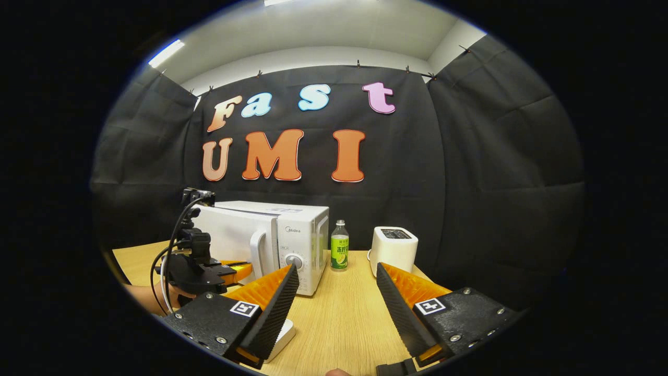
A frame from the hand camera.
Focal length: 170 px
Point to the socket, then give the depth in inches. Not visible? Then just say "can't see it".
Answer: can't see it
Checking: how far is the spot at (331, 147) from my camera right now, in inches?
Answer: 30.1
